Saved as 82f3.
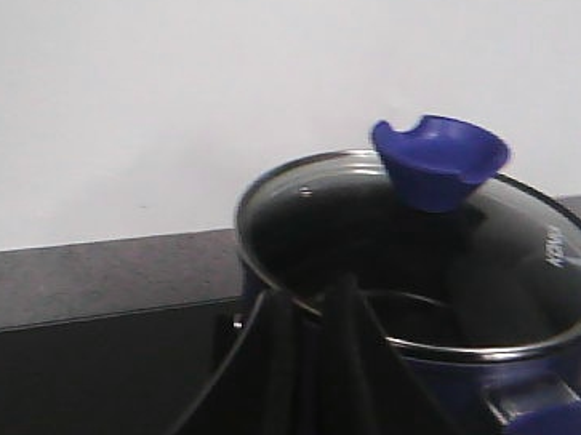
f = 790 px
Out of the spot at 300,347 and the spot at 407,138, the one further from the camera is the spot at 407,138.
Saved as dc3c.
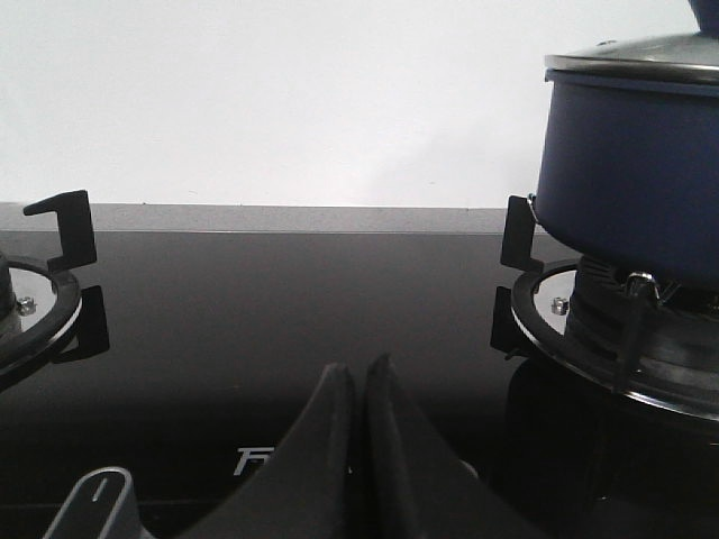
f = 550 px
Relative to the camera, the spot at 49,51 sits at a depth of 0.494 m.
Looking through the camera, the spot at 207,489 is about 0.216 m away.
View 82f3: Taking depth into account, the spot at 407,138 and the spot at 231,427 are 0.276 m apart.
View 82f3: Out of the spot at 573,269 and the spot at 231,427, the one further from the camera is the spot at 573,269.
